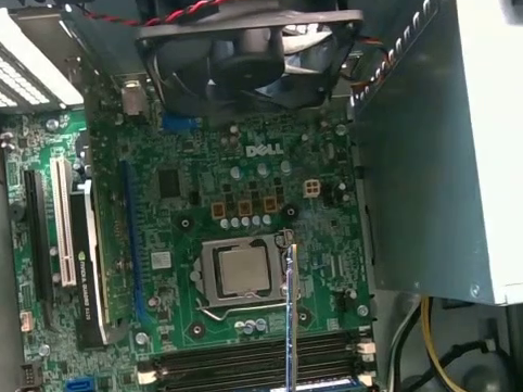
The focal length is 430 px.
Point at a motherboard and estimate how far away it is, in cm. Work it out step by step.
Position in the image: (156, 220)
Opposite edges: (17, 281), (362, 247)
Apparent size = √((362 - 17)² + (281 - 247)²) = 347 px
True size ≈ 24.3 cm
Depth = focal length × true size / apparent size = 430 × 24.3 / 347 = 30.1 cm
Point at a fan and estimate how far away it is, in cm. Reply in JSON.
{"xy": [256, 58], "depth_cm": 19.7}
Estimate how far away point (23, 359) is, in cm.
29.5
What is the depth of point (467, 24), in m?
0.173
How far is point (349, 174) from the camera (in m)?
0.313
